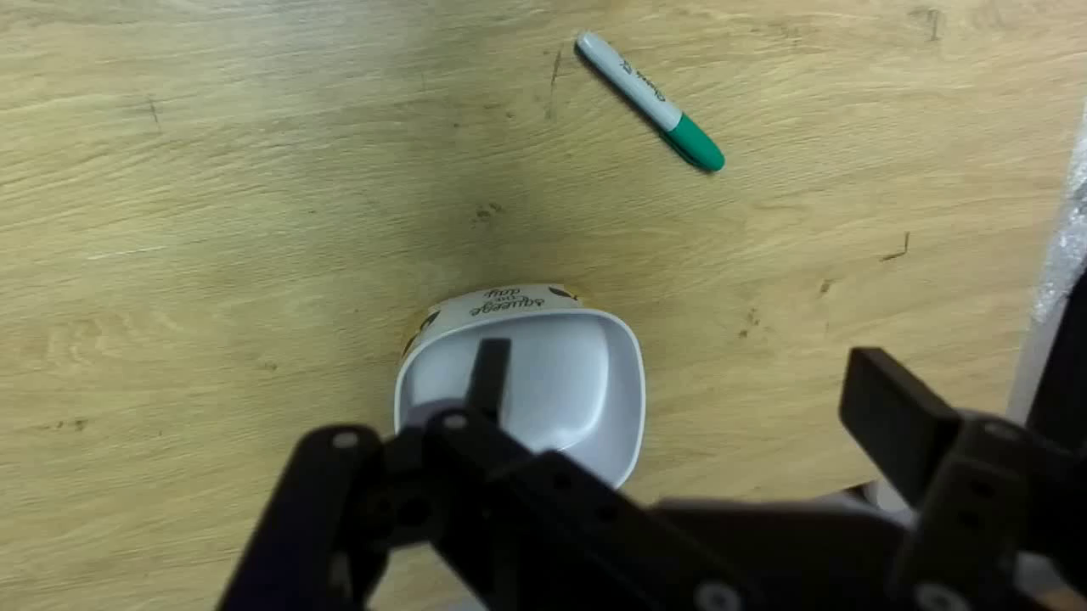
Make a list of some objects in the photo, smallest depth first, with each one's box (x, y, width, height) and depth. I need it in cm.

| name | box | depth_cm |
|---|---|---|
| green marker | [576, 31, 149, 140] | 42.7 |
| white bowl | [394, 284, 251, 203] | 49.5 |

